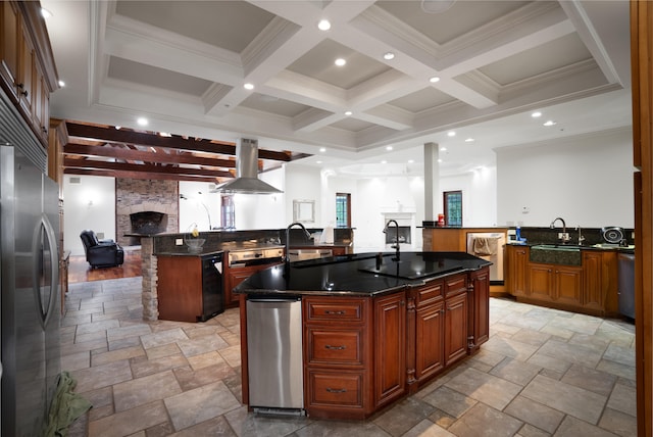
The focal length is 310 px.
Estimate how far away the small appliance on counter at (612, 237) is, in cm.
440.2
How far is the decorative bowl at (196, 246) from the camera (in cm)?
438.7
